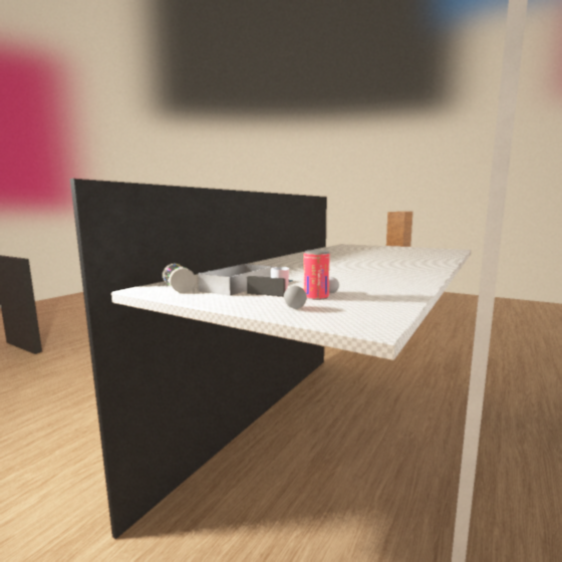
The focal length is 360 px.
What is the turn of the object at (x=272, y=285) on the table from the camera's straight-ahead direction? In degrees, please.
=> About 66 degrees
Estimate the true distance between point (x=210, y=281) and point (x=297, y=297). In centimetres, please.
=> About 30.0 centimeters
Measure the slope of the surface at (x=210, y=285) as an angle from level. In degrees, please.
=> About 90 degrees
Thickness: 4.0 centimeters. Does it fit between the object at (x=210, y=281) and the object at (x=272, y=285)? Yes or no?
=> No
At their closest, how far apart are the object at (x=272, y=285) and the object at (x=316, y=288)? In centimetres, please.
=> About 4.9 centimeters
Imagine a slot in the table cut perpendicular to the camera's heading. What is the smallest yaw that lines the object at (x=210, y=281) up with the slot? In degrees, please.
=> About 59 degrees
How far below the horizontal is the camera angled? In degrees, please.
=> About 11 degrees
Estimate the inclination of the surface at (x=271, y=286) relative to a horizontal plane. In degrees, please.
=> About 90 degrees
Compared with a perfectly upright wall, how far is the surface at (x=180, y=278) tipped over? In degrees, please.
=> About 0 degrees
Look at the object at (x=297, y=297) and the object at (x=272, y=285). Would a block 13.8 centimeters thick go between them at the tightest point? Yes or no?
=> No
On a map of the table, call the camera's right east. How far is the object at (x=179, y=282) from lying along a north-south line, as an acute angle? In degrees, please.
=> About 28 degrees
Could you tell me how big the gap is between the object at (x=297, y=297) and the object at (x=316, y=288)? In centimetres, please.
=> About 6.3 centimeters
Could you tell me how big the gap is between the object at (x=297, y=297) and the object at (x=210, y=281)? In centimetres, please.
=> About 18.7 centimeters
